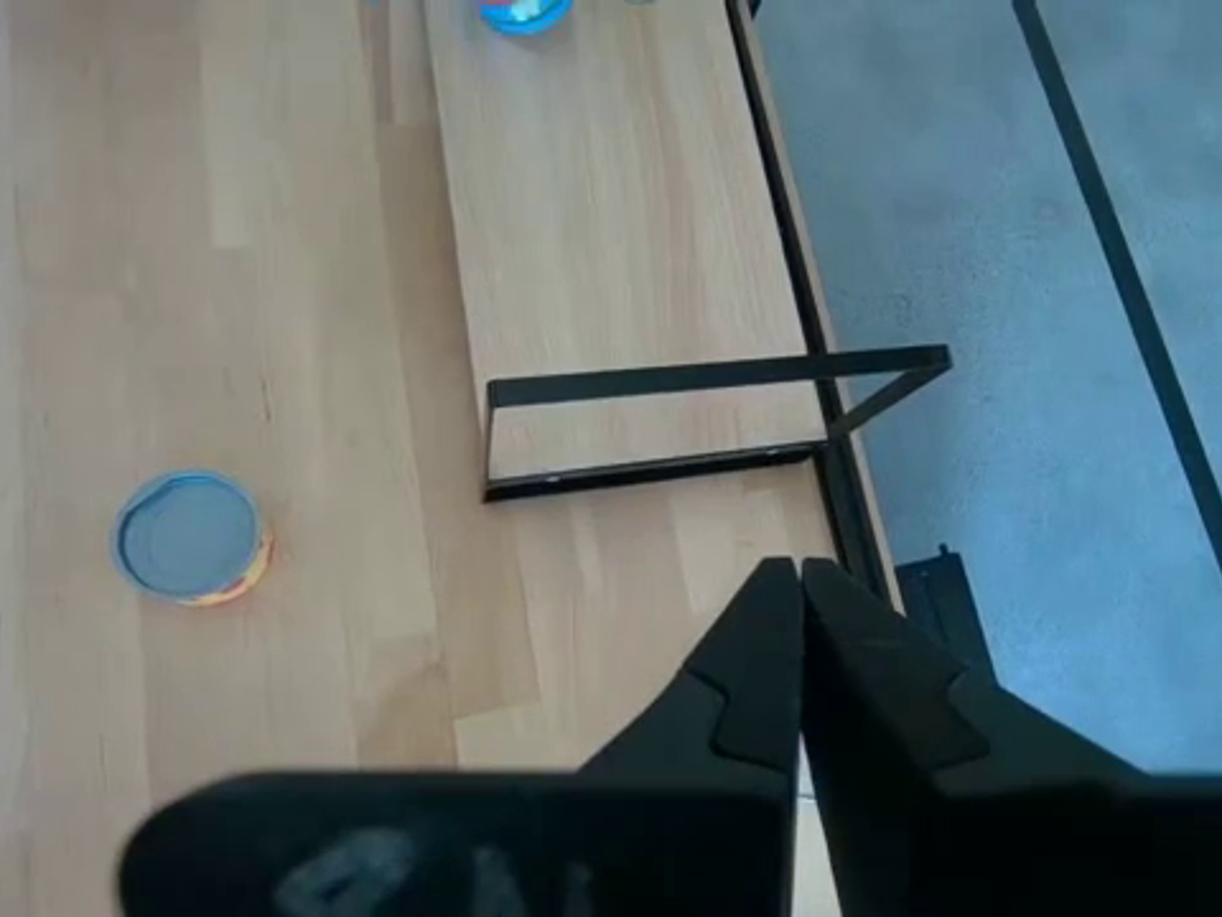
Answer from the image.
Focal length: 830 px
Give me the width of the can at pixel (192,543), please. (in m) Roughly 0.069 m
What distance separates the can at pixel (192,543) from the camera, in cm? Roughly 40.0 cm
